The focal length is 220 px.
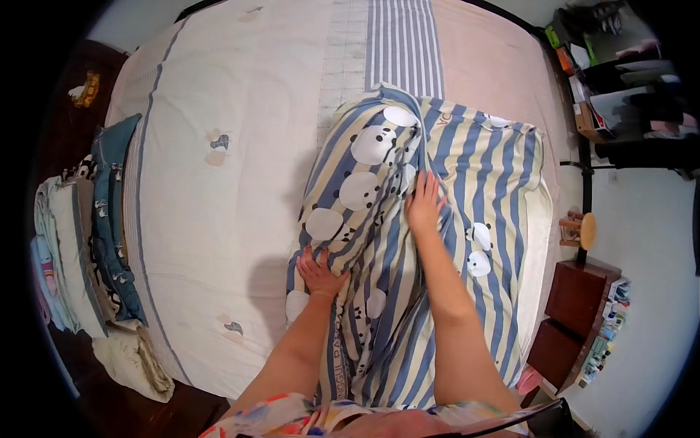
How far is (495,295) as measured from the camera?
629 mm

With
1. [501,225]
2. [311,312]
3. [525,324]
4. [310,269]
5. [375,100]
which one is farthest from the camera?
[525,324]

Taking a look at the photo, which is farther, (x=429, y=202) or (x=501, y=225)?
(x=501, y=225)

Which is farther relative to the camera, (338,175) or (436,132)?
(436,132)

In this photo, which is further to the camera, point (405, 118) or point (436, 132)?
point (436, 132)

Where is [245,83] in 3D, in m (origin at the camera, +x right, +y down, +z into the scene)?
(-0.380, -0.435, 0.499)

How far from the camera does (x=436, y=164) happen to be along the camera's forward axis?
575mm

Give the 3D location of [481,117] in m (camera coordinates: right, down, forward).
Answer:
(0.352, -0.345, 0.587)

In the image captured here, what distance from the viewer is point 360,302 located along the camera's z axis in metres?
0.59

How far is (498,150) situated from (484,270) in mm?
380

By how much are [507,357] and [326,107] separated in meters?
1.11

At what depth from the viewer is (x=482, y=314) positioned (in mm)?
646

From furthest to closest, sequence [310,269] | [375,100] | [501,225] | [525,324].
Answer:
[525,324]
[501,225]
[310,269]
[375,100]

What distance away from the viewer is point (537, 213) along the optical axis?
639 millimetres

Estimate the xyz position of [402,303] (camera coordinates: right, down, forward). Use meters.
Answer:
(0.088, 0.212, 0.585)

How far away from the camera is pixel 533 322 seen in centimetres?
68.1

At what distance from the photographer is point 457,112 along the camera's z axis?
0.57m

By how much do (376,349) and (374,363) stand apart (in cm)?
5.7

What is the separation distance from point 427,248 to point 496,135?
414mm

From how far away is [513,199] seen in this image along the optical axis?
618 mm

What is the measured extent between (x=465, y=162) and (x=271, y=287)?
67.9 centimetres

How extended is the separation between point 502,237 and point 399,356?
495 millimetres

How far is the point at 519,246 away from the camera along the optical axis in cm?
62.6
